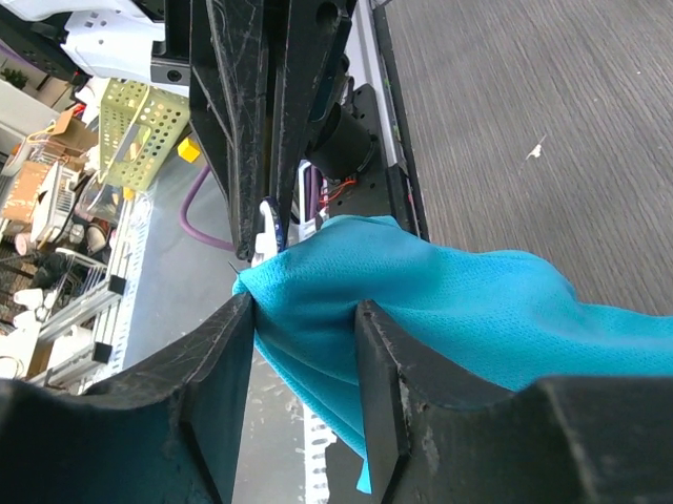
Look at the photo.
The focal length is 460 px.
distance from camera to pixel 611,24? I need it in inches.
14.4 inches
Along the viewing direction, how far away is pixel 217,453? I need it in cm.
9.3 centimeters
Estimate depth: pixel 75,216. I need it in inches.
104.5 inches
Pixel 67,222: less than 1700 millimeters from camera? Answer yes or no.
No
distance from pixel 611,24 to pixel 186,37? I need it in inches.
13.6 inches
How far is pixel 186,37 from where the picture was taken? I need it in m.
0.183 meters
